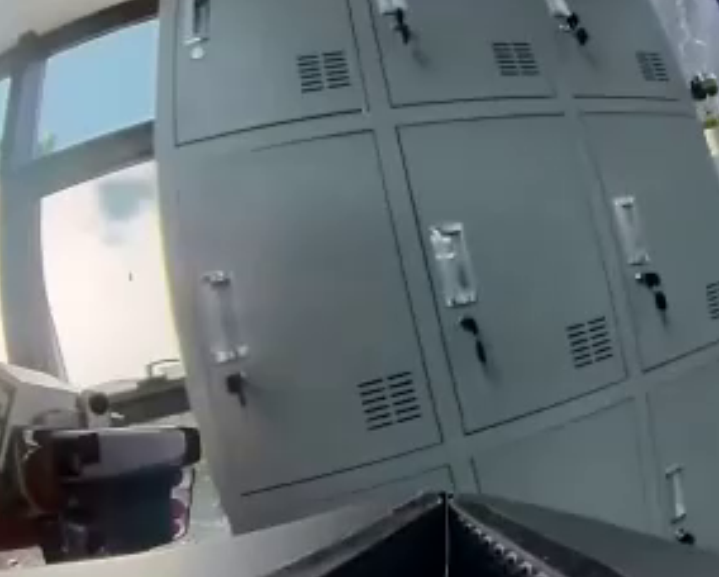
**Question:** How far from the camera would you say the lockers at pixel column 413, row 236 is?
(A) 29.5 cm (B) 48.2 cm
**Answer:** B

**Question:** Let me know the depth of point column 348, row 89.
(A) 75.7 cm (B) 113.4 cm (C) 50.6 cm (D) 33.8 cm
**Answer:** C

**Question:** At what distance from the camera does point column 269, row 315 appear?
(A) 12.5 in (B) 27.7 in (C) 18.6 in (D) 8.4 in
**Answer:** C

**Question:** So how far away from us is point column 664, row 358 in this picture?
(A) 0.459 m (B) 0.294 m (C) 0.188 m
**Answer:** A

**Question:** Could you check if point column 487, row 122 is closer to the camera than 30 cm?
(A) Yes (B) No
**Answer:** B

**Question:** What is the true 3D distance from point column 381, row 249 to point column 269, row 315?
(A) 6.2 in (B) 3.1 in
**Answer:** A

